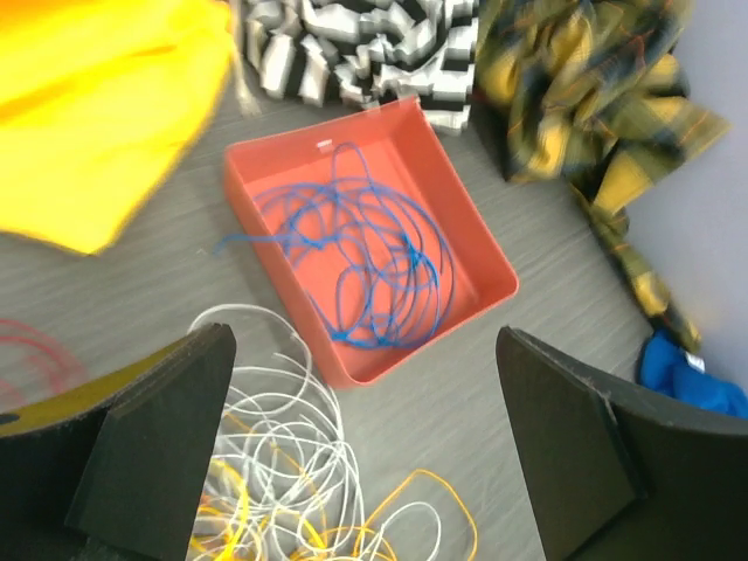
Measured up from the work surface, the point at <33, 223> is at 4 centimeters.
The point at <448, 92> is 5 centimeters above the work surface.
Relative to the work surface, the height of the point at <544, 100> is 10 centimeters.
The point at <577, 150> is 6 centimeters above the work surface.
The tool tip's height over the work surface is 23 centimeters.
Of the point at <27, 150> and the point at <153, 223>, the point at <153, 223> is lower.
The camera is 36 centimeters above the work surface.
